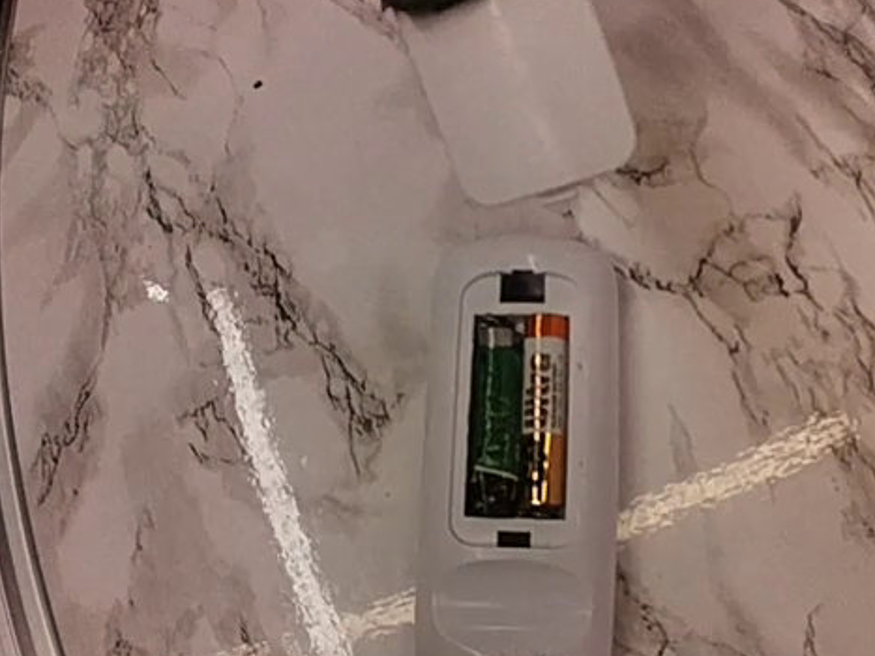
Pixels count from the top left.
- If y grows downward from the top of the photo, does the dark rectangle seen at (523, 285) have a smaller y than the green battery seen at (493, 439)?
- Yes.
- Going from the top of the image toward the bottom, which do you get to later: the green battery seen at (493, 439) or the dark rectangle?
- The green battery.
